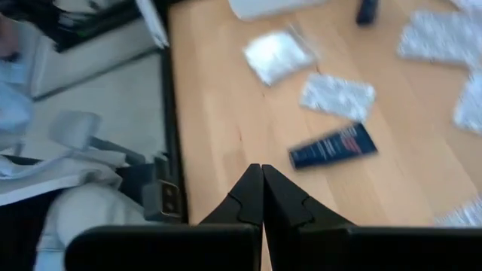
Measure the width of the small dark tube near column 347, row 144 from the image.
I'd put it at 3.5cm.

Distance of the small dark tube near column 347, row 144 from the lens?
I'd say 29.9cm.

